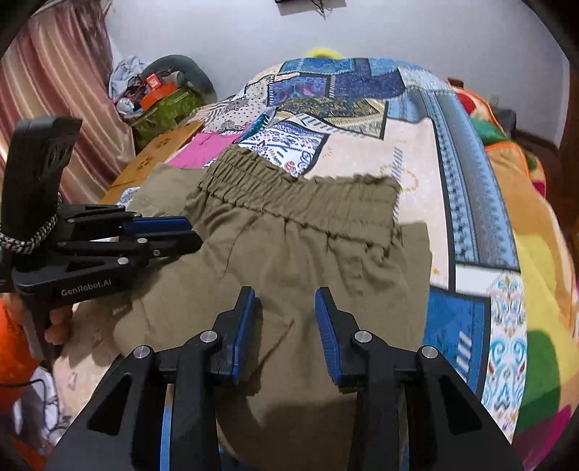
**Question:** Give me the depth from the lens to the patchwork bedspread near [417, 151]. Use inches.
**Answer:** 11.1 inches or so.

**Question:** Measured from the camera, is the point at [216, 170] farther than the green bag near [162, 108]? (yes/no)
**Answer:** No.

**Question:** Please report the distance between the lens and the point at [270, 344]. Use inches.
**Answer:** Roughly 4.3 inches from the viewpoint.

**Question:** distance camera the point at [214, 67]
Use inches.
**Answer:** The point at [214, 67] sits about 50.8 inches away.

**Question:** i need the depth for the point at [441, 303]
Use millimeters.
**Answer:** It's roughly 143 millimeters from the lens.

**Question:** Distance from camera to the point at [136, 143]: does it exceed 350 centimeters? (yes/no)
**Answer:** No.

